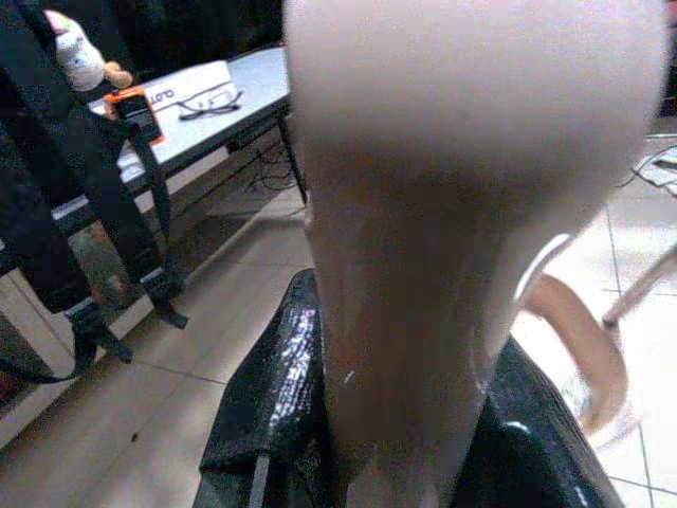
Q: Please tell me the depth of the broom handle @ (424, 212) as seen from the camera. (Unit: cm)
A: 4.8 cm
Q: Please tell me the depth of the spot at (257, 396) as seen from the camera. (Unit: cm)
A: 5.8 cm
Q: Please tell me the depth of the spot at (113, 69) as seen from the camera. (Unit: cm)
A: 57.4 cm
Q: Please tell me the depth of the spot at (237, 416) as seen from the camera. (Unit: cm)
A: 5.8 cm
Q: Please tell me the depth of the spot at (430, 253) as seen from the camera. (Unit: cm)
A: 4.9 cm
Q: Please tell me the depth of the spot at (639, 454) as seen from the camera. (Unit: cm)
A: 75.8 cm
